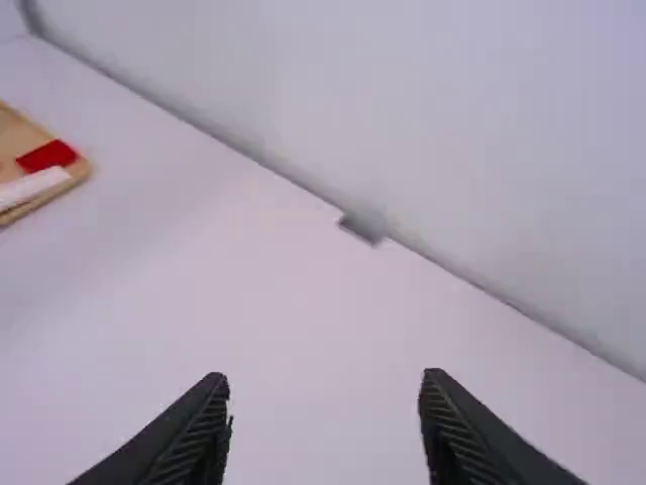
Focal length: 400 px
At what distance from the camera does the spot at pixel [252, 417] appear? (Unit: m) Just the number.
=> 0.391
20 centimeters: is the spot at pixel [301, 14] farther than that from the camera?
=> yes
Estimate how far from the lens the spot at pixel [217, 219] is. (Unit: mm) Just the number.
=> 541
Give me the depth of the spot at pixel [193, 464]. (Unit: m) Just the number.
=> 0.080
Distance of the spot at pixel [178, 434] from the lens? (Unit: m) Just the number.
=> 0.074
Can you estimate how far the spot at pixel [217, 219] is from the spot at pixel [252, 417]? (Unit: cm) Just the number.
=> 26.6
